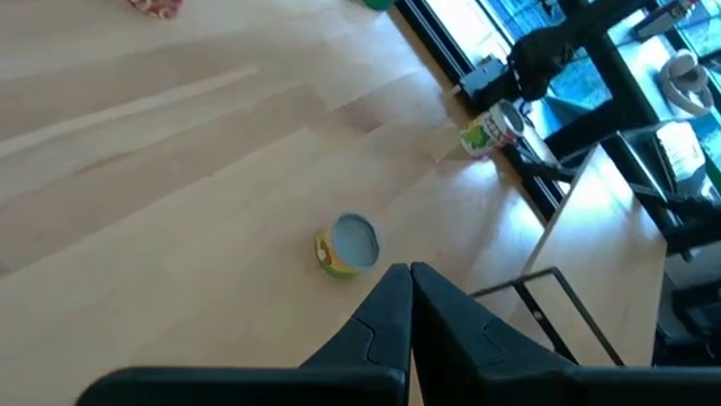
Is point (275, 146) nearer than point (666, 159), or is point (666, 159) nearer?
point (275, 146)

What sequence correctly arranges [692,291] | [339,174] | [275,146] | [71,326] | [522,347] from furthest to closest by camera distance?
[692,291] → [339,174] → [275,146] → [71,326] → [522,347]

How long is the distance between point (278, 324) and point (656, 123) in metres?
1.035

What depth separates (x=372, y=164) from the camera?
0.556m

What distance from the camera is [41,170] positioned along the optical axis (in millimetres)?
330

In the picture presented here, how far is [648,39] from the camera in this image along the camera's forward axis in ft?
4.083

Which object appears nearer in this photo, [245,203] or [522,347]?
[522,347]

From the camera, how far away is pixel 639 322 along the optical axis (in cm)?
49.7

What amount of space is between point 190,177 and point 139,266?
0.097m

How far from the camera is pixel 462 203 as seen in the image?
0.640 m

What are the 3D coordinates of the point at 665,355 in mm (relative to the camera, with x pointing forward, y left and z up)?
(807, -595, -297)

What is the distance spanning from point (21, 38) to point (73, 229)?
17.8 centimetres

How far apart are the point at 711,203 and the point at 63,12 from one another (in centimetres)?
86.1

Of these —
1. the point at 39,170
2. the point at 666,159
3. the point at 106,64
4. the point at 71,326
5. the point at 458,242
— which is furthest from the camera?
the point at 666,159

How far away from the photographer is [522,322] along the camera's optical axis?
60.5 centimetres

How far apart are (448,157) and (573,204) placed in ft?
0.675

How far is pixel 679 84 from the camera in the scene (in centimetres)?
114.7

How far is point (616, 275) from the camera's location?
1.686 feet

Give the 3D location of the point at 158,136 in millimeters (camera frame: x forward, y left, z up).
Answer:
(398, 189, 62)

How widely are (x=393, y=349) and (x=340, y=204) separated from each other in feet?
1.428

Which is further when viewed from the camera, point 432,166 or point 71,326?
point 432,166

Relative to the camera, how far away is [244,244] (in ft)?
1.330

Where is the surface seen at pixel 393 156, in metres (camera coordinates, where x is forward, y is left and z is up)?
(0.588, -0.045, 0.064)
